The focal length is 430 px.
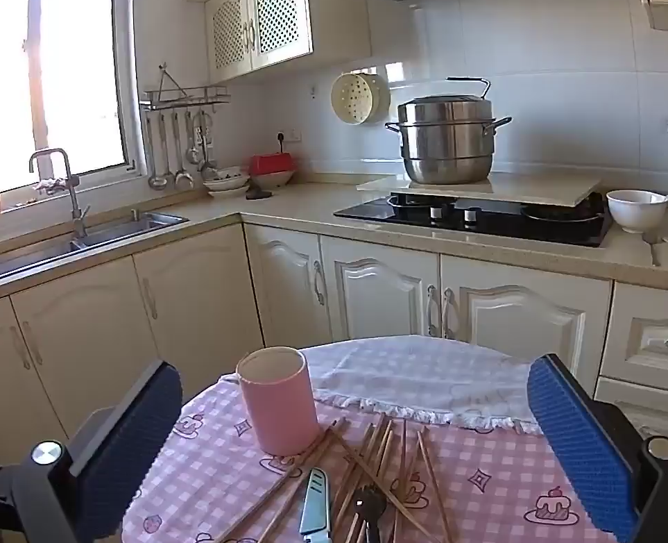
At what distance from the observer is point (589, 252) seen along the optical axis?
74.2 cm

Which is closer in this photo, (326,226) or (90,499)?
(90,499)

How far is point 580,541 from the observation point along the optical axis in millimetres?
287

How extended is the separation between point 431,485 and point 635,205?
73.5cm

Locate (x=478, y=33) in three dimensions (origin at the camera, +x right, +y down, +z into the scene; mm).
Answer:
(485, -799, 1230)

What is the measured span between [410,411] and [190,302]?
108.6 cm

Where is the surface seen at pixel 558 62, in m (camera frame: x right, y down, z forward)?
(0.690, -0.637, 1.076)

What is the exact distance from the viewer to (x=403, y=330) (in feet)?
3.726

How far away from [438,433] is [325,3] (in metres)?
1.474

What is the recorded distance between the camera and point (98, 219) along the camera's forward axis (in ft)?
5.317

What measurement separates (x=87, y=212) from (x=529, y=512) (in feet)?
5.575

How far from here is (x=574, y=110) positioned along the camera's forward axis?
3.606ft

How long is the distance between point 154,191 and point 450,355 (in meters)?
1.616

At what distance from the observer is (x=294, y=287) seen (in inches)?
56.00

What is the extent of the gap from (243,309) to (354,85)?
3.264 ft

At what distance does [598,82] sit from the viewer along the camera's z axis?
1.010 meters

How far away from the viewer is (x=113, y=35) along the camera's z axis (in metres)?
1.587

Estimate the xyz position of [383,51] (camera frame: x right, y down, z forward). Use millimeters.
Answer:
(187, -860, 1524)

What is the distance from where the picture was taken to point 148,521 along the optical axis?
0.374 metres

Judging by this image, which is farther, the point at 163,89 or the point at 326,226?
the point at 163,89

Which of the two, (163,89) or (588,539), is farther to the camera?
(163,89)

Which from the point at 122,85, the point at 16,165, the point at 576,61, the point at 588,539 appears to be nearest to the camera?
the point at 588,539

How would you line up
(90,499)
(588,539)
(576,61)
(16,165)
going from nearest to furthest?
(90,499) → (588,539) → (576,61) → (16,165)
